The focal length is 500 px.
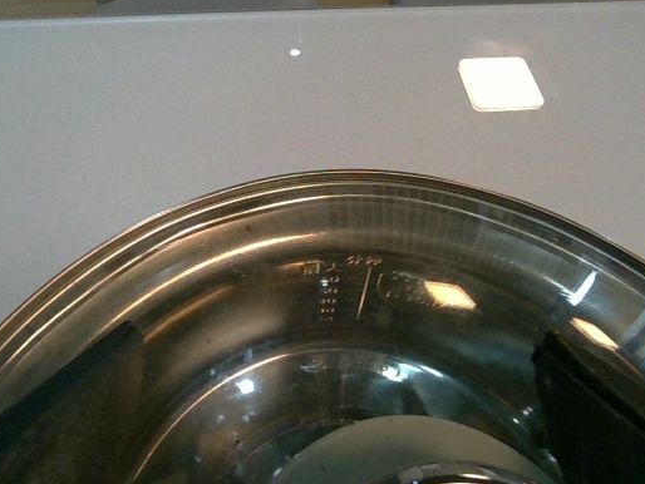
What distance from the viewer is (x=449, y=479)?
0.076 meters

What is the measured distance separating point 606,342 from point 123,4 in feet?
3.575

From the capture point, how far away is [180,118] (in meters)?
0.395

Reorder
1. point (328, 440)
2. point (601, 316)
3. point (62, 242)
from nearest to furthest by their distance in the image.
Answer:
point (328, 440)
point (601, 316)
point (62, 242)

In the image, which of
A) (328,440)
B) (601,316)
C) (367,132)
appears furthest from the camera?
(367,132)

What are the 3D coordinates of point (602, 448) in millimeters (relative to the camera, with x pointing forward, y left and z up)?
(79, -43, -31)

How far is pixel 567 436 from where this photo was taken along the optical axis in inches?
3.23

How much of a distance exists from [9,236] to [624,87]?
0.500 metres

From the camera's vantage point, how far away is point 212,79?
42.2 cm

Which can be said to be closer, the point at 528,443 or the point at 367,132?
the point at 528,443

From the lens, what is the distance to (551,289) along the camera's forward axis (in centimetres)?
16.8

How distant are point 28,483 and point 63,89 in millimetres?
424

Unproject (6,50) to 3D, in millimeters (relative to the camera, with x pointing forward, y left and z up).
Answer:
(434, 287, 174)

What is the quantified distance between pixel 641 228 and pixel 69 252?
389mm

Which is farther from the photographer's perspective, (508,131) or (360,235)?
(508,131)

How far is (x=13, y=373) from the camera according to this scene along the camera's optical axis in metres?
0.134

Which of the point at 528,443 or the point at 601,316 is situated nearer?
the point at 528,443

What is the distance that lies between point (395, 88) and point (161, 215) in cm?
31.5

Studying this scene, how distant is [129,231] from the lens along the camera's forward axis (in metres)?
0.154

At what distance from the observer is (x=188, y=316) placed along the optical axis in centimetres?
16.3

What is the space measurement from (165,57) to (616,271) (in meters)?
0.399

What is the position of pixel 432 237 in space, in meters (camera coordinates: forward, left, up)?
(0.174, -0.037, 0.002)

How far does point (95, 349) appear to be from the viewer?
0.291ft
